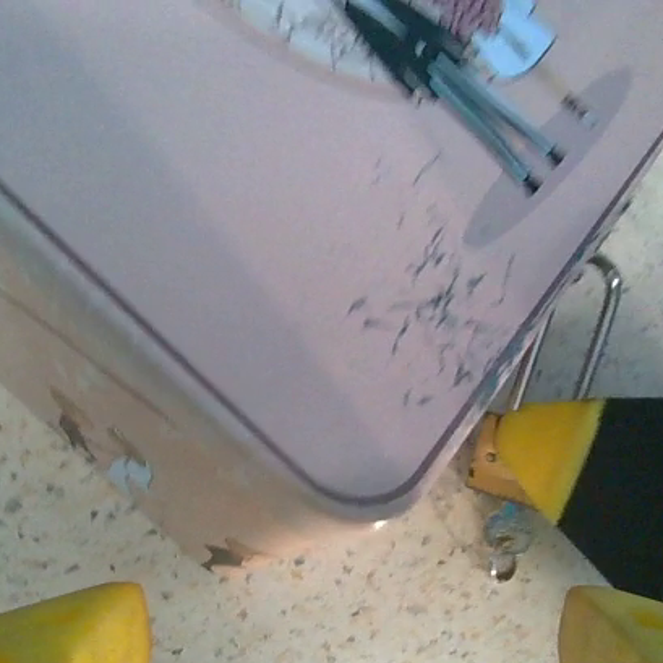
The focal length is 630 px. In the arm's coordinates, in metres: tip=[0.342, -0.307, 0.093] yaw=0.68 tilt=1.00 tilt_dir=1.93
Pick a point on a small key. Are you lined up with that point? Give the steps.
Small key: pixel (504, 538)
Where the gripper would land if lowered straight down: (214, 648)
Error right in the image: about 0.093 m
Error up in the image: about 0.037 m
Image right, in the arm's axes = (cos(yaw), sin(yaw)) = (cos(0.68), sin(0.68)) = (0.778, 0.629)
Image up, in the arm's axes = (-sin(yaw), cos(yaw)) = (-0.629, 0.778)
Move = error right * image right + error up * image up = 0.093 * (0.778, 0.629) + 0.037 * (-0.629, 0.778) = (0.049, 0.087) m
New position = tip + move = (0.342, -0.307) + (0.049, 0.087) = (0.391, -0.220) m
Length of the move = sqrt(0.049^2 + 0.087^2) = 0.100 m
Lined up (within 0.02 m)? 0.100 >= 0.02, so no
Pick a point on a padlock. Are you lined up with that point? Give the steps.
Padlock: pixel (485, 461)
Where the gripper would land if lowered straight down: (214, 648)
Error right in the image: about 0.079 m
Error up in the image: about 0.057 m
Image right, in the arm's axes = (cos(yaw), sin(yaw)) = (cos(0.68), sin(0.68)) = (0.778, 0.629)
Image up, in the arm's axes = (-sin(yaw), cos(yaw)) = (-0.629, 0.778)
Move = error right * image right + error up * image up = 0.079 * (0.778, 0.629) + 0.057 * (-0.629, 0.778) = (0.026, 0.094) m
New position = tip + move = (0.342, -0.307) + (0.026, 0.094) = (0.368, -0.213) m
Length of the move = sqrt(0.026^2 + 0.094^2) = 0.098 m
Lined up (within 0.02 m)? 0.098 >= 0.02, so no
